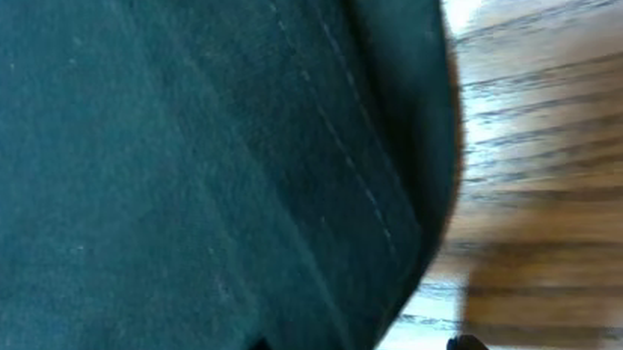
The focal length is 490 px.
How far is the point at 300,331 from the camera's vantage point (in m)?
0.105

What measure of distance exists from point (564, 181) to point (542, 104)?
0.049ft

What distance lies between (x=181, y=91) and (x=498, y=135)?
0.066 meters

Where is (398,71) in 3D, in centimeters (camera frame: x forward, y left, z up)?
(9.2, -1.7, 2.0)

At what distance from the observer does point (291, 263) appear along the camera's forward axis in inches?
4.17

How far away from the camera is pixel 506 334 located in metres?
0.097

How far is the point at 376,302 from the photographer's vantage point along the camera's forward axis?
102 mm

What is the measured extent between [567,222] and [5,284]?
5.81 inches

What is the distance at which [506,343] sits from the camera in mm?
97

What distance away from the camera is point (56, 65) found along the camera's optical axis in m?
0.120

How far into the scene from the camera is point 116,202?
4.87 inches

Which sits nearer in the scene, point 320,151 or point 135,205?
point 320,151

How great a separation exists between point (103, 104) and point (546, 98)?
0.314 feet

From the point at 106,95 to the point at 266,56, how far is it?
41 millimetres

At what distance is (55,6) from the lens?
0.116 meters

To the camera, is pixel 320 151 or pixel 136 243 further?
pixel 136 243

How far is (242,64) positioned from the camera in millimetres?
102

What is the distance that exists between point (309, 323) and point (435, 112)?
0.170 ft

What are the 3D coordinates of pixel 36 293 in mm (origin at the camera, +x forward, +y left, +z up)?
(142, 75, -33)

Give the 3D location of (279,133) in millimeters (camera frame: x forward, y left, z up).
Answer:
(102, 6, 8)
